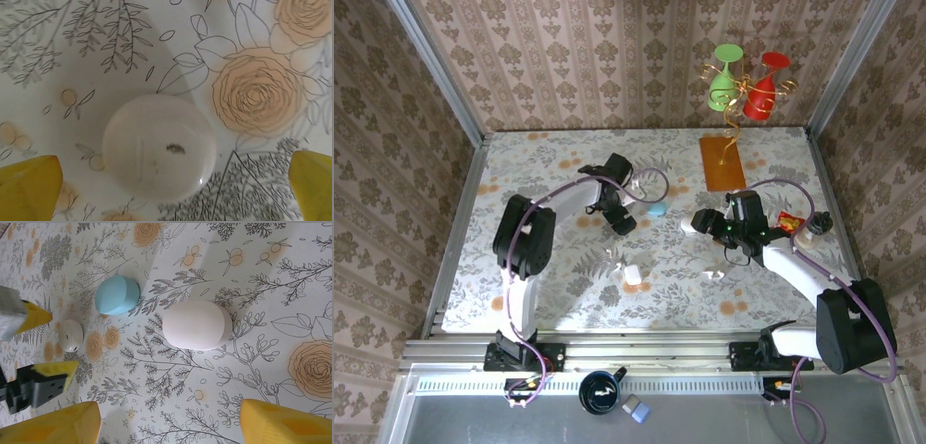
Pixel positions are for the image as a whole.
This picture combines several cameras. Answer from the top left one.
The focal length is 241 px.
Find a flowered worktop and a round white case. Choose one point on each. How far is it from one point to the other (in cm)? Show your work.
Flowered worktop: pixel (64, 4), depth ≈ 10.8 cm
Round white case: pixel (158, 146), depth ≈ 9.5 cm
Difference in the image plane ≈ 7.4 cm
Depth difference = 10.8 − 9.5 = 1.3 cm
Straight-line distance = √(difference in the image plane² + depth difference²) = √(7.4² + 1.3²) = 7.5 cm
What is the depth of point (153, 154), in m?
0.096
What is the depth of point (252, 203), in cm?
11.9
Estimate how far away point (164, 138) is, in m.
0.094
